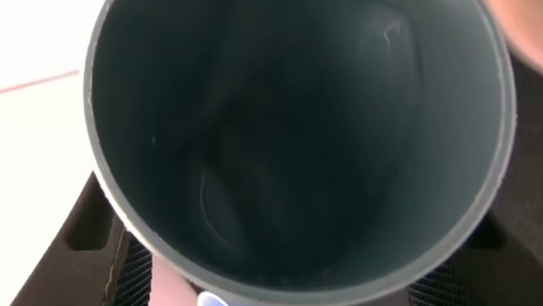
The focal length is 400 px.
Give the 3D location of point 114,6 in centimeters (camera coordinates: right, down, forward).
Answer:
(-2.9, -2.7, 6.9)

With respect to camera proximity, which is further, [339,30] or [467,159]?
[339,30]

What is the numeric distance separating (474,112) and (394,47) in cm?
2.8

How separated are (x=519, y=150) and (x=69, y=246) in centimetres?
21.2

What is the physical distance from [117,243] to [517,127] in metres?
0.200

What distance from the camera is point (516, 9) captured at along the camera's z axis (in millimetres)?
185

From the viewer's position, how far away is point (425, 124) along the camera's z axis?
98 mm

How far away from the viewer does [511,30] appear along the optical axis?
7.22 inches

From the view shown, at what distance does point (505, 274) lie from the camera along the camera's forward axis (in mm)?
81

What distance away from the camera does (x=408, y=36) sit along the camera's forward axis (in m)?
0.095

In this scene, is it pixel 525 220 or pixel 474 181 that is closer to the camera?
pixel 474 181

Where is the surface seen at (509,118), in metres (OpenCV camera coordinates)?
(0.040, -0.006, 0.071)

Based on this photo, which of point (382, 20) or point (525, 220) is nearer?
point (382, 20)

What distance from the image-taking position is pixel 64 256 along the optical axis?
78 millimetres

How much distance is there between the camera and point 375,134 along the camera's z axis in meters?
0.120

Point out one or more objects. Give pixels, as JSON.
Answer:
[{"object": "teal-green tumbler", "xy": [300, 111]}]

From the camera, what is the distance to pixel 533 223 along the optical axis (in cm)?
21.8

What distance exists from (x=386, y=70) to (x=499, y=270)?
0.053 meters
